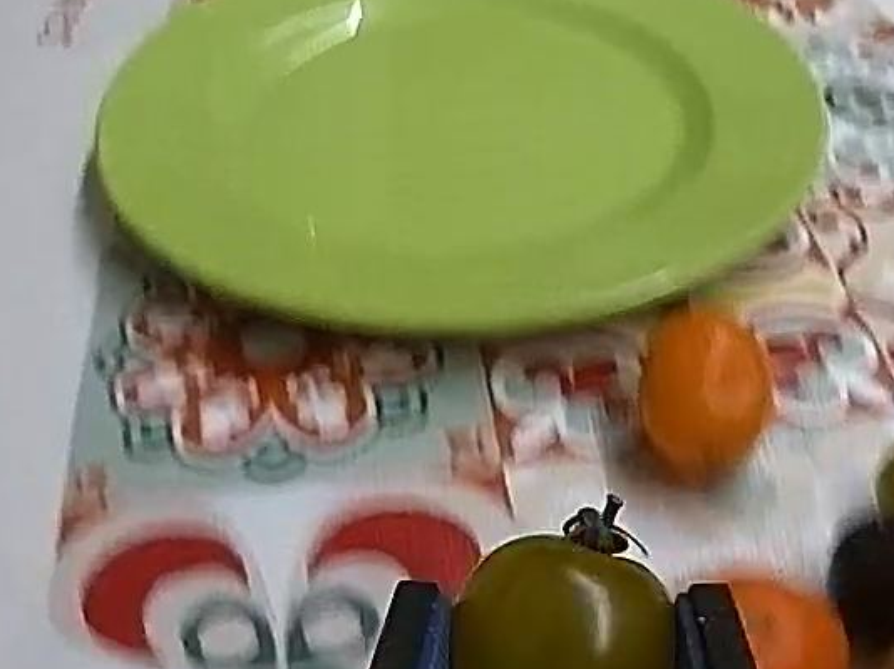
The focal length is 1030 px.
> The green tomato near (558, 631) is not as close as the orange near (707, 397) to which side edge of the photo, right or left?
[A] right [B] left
[A]
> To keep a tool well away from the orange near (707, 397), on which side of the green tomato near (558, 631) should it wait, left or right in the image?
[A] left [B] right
[A]
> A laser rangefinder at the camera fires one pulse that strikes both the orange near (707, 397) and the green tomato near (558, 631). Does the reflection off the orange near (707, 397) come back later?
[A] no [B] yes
[B]
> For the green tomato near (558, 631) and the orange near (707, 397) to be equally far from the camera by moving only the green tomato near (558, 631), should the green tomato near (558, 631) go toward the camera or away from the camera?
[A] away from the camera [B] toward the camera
[A]
